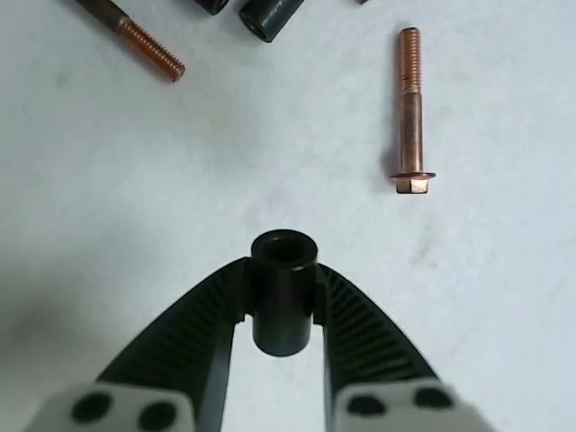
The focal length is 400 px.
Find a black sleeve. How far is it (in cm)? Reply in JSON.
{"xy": [283, 310], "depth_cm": 12.5}
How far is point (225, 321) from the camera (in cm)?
10.7
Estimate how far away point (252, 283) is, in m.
0.127
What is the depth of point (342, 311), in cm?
10.8
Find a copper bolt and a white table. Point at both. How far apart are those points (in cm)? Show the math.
Copper bolt: at (411, 108), depth ~ 18.3 cm
White table: at (136, 199), depth ~ 18.2 cm
Offset across the image ~ 13.0 cm
Depth offset = 18.3 - 18.2 = 0.1 cm
Straight-line distance = sqrt(offset across the image**2 + depth offset**2) = sqrt(13.0**2 + 0.1**2) = 13.0 cm
